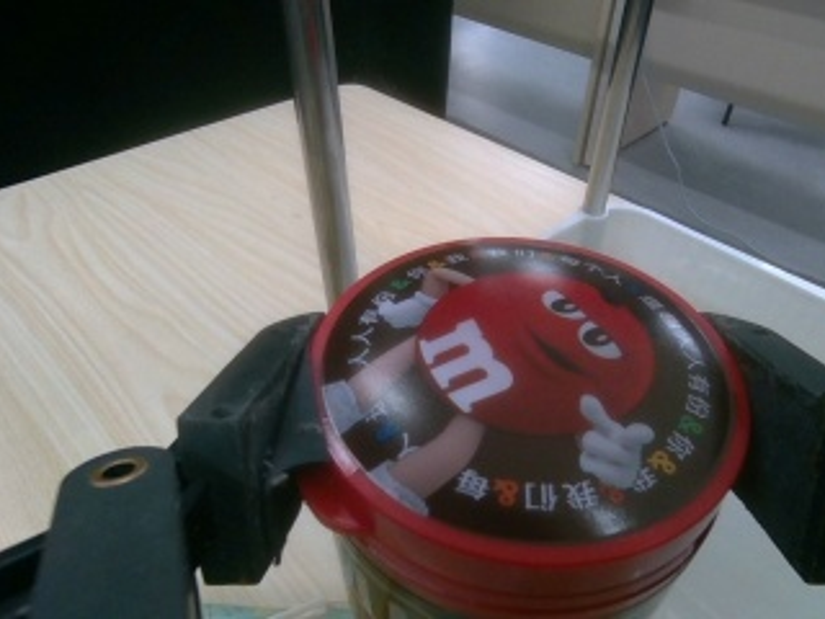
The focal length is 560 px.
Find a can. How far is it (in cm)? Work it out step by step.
Pixel: (529, 388)
Opposite edges: (323, 426), (748, 426)
Size in the image = 748 - 323 = 425 px
True size: about 5.8 cm
Depth = focal length * true size / size in the image = 560 * 5.8 / 425 = 7.6 cm
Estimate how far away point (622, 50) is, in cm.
24.7
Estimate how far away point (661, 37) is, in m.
1.512
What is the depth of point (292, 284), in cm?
36.1
